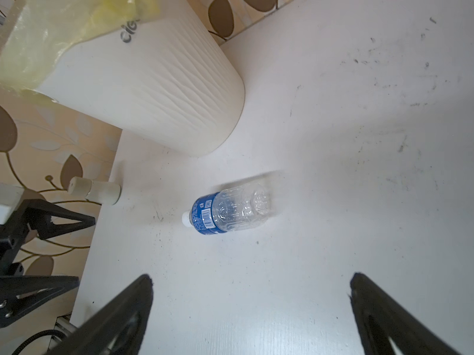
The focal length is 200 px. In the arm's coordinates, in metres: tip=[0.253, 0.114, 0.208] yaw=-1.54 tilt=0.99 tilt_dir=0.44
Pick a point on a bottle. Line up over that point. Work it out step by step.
Bottle: pixel (228, 211)
Going straight down, the gripper lands at: (332, 271)
Error right in the image ≈ -0.131 m
Error up in the image ≈ 0.078 m
Image right, in the arm's axes = (cos(yaw), sin(yaw)) = (cos(-1.54), sin(-1.54)) = (0.031, -1.000)
Image up, in the arm's axes = (-sin(yaw), cos(yaw)) = (1.000, 0.031)
Move = error right × image right + error up × image up = -0.131 × (0.031, -1.000) + 0.078 × (1.000, 0.031) = (0.074, 0.133) m
New position = tip + move = (0.253, 0.114) + (0.074, 0.133) = (0.327, 0.247) m
Length of the move = √(0.074² + 0.133²) = 0.152 m
Lined up before moving (within 0.02 m)? 0.152 ≥ 0.02, so no
